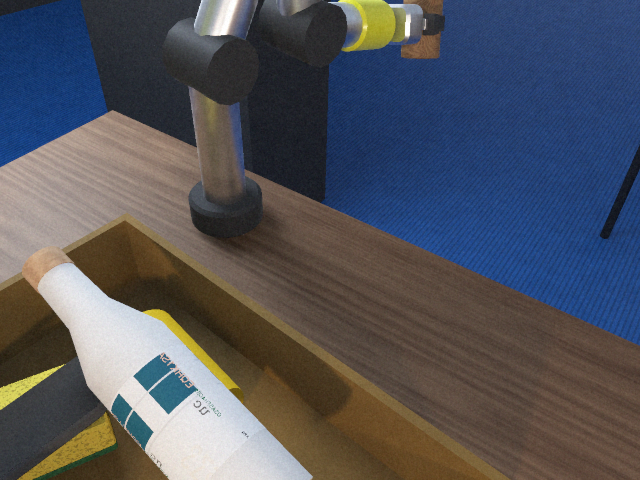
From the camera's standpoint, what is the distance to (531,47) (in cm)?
307.8

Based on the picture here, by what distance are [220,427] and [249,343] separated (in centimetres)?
15.9

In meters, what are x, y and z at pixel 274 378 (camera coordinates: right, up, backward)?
(-0.038, -0.116, -0.500)

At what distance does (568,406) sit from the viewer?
0.490m

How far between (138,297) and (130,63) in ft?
4.315

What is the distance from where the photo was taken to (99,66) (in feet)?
5.899

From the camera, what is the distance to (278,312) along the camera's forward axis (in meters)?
0.561

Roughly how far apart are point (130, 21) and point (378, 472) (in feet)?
4.890

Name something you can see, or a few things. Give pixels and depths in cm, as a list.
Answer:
- bottle (158, 384): 34.8 cm

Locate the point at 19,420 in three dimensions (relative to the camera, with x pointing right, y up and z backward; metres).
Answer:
(-0.203, -0.122, -0.402)

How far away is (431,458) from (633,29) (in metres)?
3.573

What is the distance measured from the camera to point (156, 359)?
356mm

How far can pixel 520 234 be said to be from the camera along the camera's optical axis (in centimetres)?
196.4

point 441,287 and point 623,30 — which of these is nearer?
point 441,287

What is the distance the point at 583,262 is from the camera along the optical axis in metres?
1.868

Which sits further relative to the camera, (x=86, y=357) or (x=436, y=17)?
(x=436, y=17)

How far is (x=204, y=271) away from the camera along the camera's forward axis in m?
0.494

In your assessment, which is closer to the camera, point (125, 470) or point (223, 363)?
point (125, 470)
